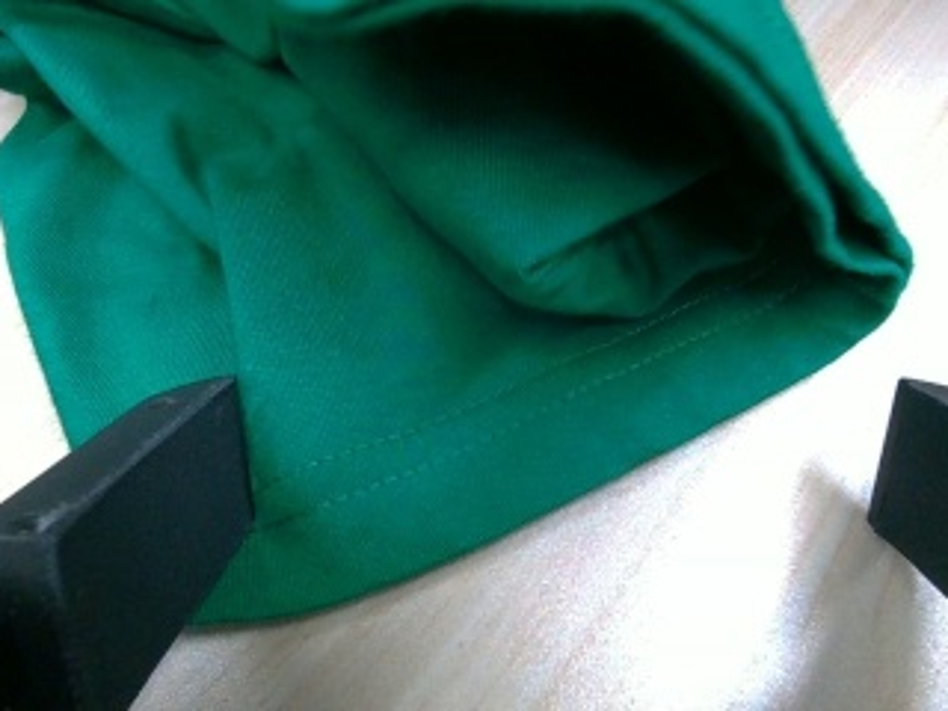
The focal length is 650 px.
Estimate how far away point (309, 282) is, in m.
0.095
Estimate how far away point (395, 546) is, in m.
0.089
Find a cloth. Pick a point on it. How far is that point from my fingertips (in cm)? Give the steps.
Where the fingertips would meet: pixel (558, 398), depth ≈ 11.4 cm
Cloth: pixel (469, 297), depth ≈ 9.7 cm
Forward = object depth − fingertip depth = 9.7 − 11.4 = -1.7 cm
Right of the fingertips ≈ -1.5 cm
Down from the fingertips ≈ -1.6 cm
Straight-line distance = √(forward² + right² + down²) = √((-1.7)² + (-1.5)² + (-1.6)²) = 2.8 cm
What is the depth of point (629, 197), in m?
0.092
